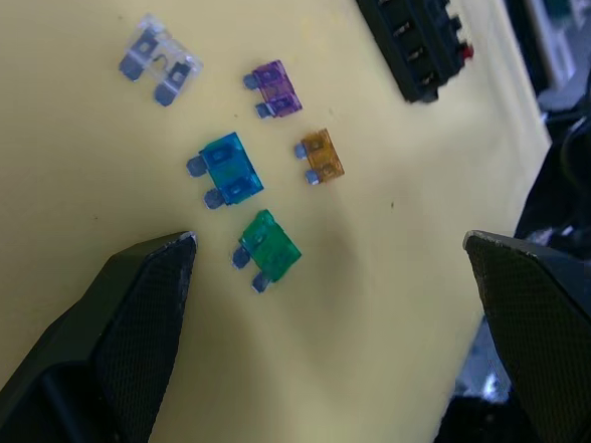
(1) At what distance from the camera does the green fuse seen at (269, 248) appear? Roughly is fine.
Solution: The camera is 11 cm from the green fuse seen at (269, 248).
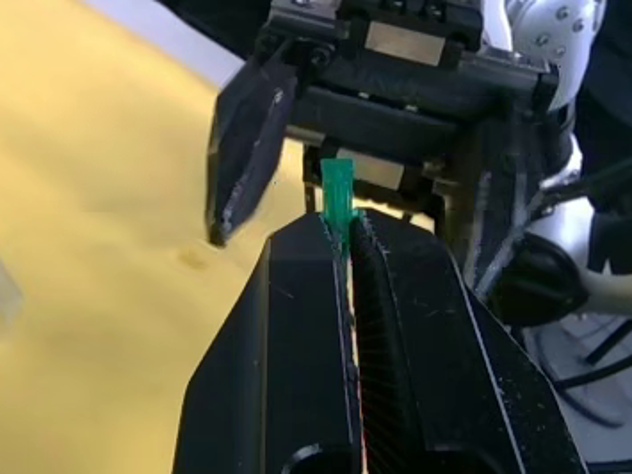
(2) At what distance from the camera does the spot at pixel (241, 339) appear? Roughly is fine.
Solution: The camera is 7 cm from the spot at pixel (241, 339).
